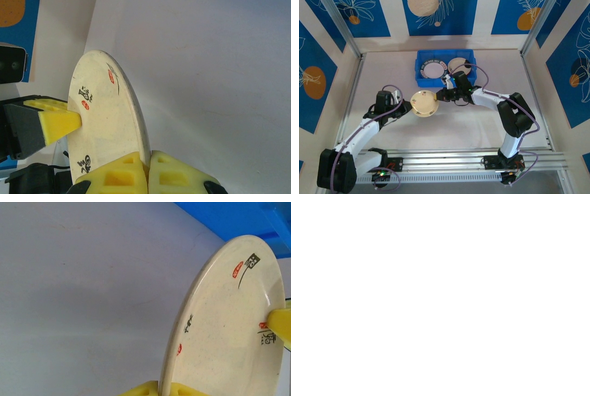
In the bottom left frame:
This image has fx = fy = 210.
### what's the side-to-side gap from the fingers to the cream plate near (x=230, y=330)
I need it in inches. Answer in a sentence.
Taken left-right from the claw, the cream plate near (x=230, y=330) is located 2 inches to the right.

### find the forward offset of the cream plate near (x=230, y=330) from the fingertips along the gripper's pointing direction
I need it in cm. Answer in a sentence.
For the fingertips to be even with the cream plate near (x=230, y=330), the arm must advance 5 centimeters.

